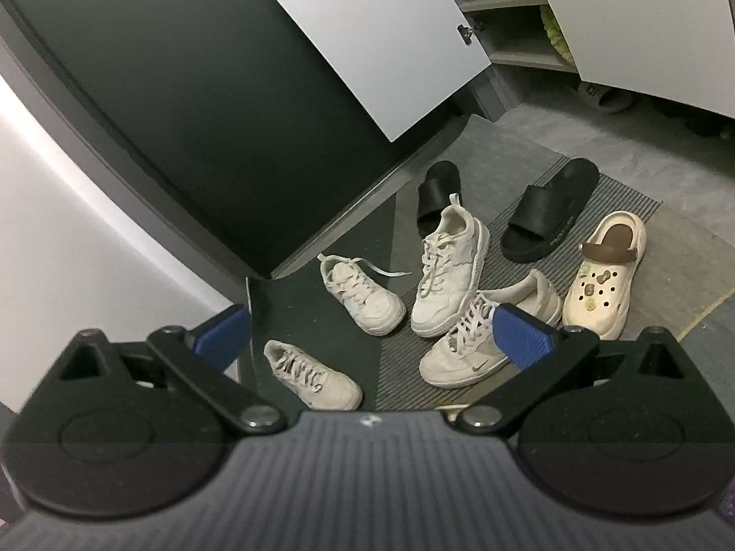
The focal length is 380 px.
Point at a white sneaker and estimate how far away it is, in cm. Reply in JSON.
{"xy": [322, 387], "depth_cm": 71.7}
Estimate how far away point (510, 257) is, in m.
0.73
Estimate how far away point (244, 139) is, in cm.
109.2
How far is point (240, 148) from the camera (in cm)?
109.8
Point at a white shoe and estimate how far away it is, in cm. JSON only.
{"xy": [455, 249], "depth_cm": 72.3}
